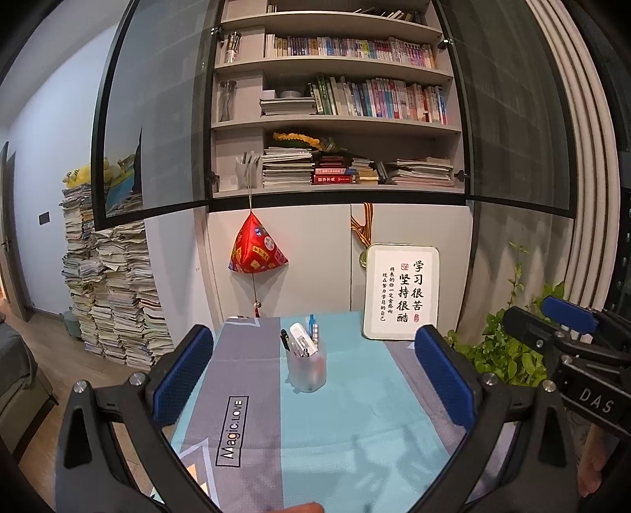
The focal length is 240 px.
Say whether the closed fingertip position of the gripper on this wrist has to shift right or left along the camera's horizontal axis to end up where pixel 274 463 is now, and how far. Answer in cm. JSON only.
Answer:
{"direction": "left", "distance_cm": 6.2}

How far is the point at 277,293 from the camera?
2.962 feet

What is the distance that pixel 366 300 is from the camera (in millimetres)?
593

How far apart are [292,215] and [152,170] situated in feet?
1.817

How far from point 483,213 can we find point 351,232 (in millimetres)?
619

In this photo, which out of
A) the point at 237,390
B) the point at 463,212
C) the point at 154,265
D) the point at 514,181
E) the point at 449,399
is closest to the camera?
the point at 449,399

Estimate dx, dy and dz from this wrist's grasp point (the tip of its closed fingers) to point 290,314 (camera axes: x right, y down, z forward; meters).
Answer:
(-0.102, 0.188, 0.803)

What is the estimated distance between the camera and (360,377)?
0.450m

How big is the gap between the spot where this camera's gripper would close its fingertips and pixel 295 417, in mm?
331

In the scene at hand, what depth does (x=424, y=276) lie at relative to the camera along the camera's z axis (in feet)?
1.868

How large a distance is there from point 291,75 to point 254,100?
222mm

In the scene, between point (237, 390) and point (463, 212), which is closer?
point (237, 390)

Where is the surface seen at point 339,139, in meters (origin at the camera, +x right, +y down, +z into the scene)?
(0.104, -0.535, 1.004)

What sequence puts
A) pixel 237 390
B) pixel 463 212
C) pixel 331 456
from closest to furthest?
pixel 331 456
pixel 237 390
pixel 463 212

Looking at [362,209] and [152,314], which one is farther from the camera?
[152,314]

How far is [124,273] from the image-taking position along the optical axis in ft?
2.874

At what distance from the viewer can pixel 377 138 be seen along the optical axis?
1.016 metres

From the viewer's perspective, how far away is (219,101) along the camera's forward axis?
752 mm

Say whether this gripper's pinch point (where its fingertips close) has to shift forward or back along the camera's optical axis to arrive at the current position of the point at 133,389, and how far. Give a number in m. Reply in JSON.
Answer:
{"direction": "back", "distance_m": 0.075}

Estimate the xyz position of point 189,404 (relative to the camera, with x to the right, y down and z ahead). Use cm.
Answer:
(-24.3, 28.1, 35.3)

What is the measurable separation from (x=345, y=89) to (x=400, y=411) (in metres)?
1.106

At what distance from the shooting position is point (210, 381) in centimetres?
42.6

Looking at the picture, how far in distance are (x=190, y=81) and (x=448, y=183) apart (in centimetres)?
112.5

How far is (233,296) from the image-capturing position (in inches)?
35.38

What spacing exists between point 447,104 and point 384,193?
0.588 m

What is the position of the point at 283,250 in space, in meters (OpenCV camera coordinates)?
(-0.118, -0.025, 0.859)

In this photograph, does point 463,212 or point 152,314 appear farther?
point 152,314
